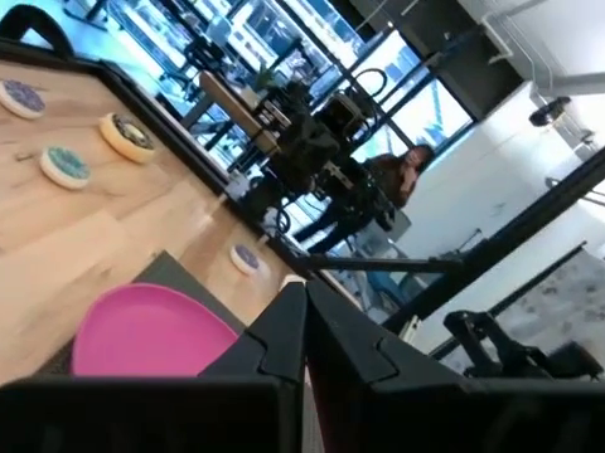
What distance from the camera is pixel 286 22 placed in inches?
147.45

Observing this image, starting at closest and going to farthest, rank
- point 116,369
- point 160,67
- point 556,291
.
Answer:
point 116,369, point 556,291, point 160,67

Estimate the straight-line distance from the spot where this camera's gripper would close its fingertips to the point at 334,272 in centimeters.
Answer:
82.4

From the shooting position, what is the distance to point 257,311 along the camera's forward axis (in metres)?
0.533

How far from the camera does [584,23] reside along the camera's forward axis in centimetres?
311.8

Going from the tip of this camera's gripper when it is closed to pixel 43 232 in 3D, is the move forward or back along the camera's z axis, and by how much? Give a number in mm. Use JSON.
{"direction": "forward", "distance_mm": 211}

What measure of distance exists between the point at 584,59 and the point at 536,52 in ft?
1.232

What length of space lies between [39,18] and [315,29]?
11.634 ft

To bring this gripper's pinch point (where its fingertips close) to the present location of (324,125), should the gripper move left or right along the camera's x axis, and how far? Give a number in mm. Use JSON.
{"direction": "right", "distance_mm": 30}

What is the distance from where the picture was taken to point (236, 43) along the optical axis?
3.822 metres

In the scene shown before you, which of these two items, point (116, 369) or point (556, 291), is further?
point (556, 291)

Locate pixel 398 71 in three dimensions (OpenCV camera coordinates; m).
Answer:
(0.873, -1.425, 3.826)

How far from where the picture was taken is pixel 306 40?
3766 mm

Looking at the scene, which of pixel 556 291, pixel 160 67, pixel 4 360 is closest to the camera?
pixel 4 360

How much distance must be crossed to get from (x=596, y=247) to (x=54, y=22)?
4266 millimetres

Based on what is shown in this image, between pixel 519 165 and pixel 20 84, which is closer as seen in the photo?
pixel 20 84

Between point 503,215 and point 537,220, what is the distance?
382.8cm

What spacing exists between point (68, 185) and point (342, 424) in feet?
1.328

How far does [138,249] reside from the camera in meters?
0.415

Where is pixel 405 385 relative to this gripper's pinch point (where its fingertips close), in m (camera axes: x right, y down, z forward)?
(0.013, 0.001, -0.054)

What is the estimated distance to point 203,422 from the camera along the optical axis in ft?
0.113

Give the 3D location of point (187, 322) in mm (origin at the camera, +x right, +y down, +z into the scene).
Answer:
(-107, 89, 368)

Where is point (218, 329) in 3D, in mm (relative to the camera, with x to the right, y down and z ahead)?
(-81, 98, 384)

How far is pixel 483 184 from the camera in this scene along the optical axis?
13.714 ft

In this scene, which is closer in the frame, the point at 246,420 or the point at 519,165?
the point at 246,420

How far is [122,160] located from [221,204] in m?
0.218

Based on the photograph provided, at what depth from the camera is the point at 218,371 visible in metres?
0.059
